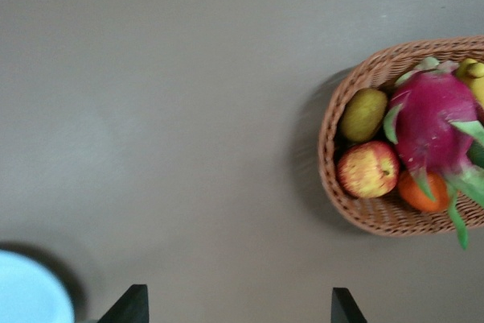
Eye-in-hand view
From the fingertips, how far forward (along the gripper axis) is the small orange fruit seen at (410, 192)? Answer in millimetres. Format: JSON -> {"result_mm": 250}
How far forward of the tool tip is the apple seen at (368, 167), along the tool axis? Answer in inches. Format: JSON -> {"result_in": 8.3}
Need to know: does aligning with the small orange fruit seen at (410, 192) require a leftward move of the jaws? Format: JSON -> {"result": false}
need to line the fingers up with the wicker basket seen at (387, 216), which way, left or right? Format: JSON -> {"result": "right"}
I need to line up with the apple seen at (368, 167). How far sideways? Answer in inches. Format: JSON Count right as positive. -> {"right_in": 5.5}
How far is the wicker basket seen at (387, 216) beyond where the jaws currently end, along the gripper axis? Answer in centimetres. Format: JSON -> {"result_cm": 26.9}
